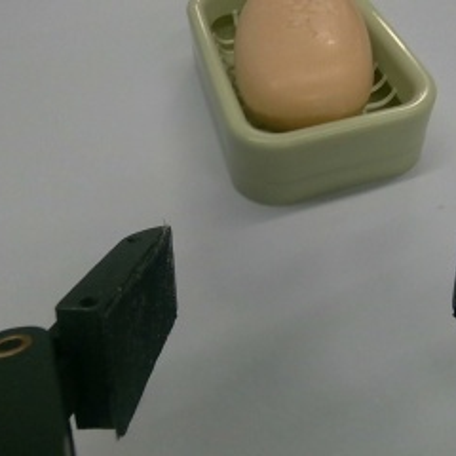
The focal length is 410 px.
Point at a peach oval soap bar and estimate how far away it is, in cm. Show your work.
Location: (303, 52)
Endpoints: (236, 65), (371, 65)
Size in the image = 371 - 236 = 135 px
Real size ≈ 5.4 cm
Depth = focal length × real size / size in the image = 410 × 5.4 / 135 = 16.4 cm
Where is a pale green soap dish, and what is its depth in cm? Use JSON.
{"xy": [289, 166], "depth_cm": 15.6}
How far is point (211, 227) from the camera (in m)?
0.166
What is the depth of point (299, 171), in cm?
15.9
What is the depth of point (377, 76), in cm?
18.4
